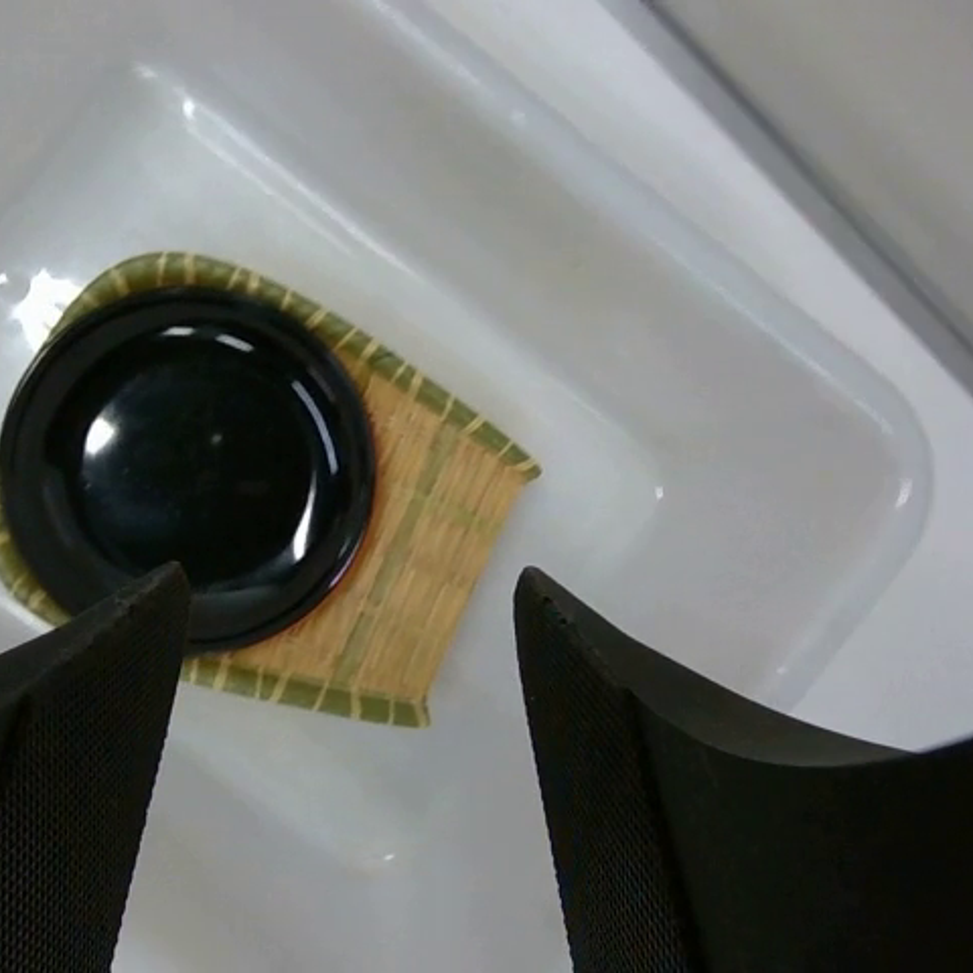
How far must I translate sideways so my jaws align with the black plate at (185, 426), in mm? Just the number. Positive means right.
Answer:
-77
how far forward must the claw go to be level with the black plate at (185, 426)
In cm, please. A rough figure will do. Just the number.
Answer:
15
